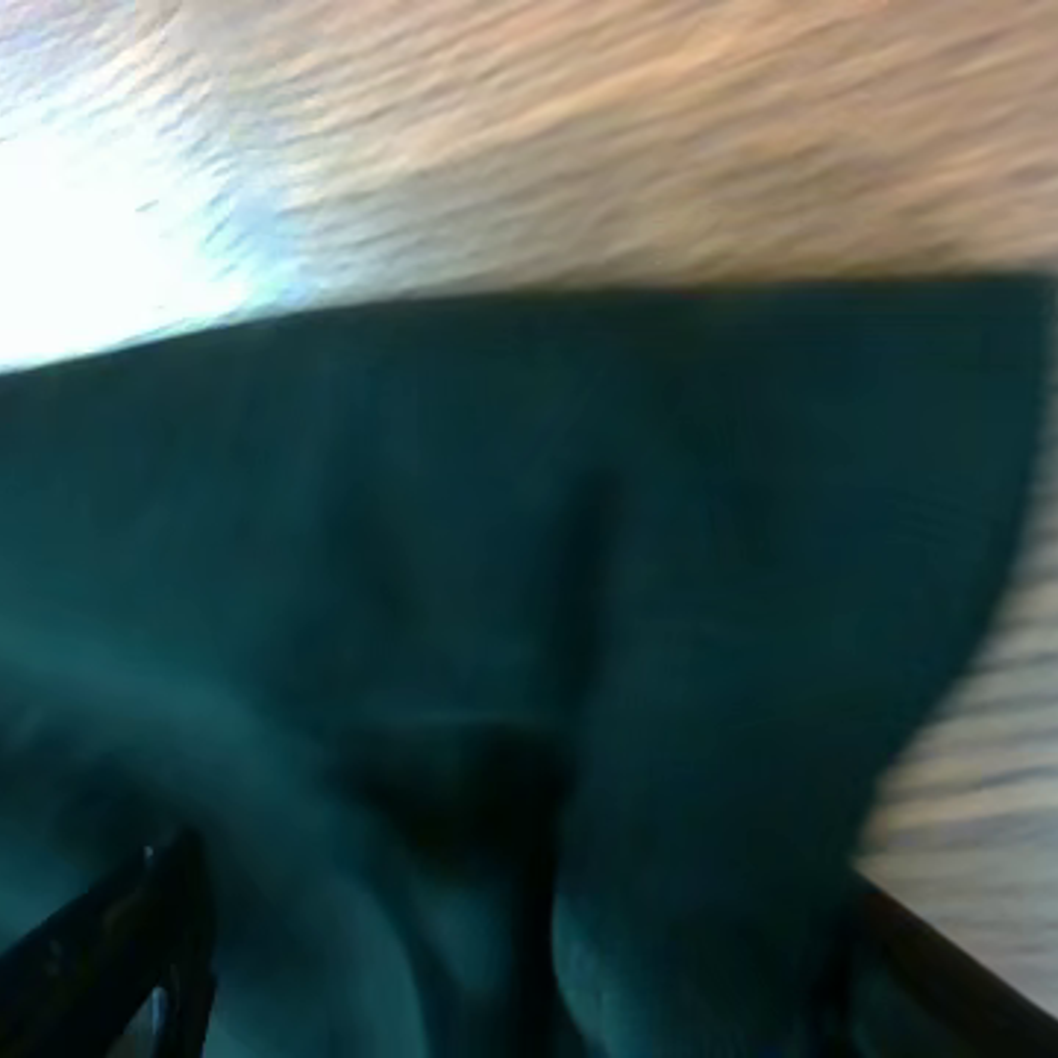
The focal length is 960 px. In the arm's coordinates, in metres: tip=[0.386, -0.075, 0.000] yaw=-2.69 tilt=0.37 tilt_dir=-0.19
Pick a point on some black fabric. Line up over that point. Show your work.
Black fabric: at (248, 577)
Where the gripper would land: (524, 833)
Gap right in the picture: about -0.032 m
Gap up in the picture: about 0.026 m
Picture right, in the arm's axes = (cos(yaw), sin(yaw)) = (cos(-2.69), sin(-2.69)) = (-0.900, -0.436)
Picture up, in the arm's axes = (-sin(yaw), cos(yaw)) = (0.436, -0.900)
Move = gap right * picture right + gap up * picture up = -0.032 * (-0.900, -0.436) + 0.026 * (0.436, -0.900) = (0.040, -0.009) m
New position = tip + move = (0.386, -0.075) + (0.040, -0.009) = (0.426, -0.084) m
Distance to move = sqrt(0.040^2 + (-0.009)^2) = 0.041 m
Lined up to begin with (within 0.02 m)? 0.041 >= 0.02, so no
